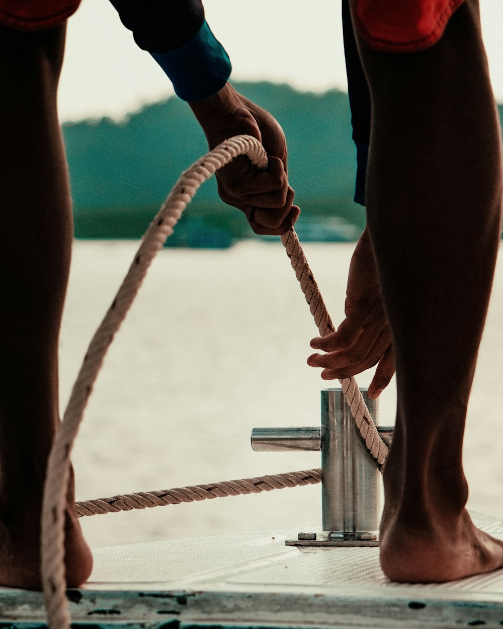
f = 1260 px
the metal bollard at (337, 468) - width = 0.18 m
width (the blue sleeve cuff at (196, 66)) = 0.07 m
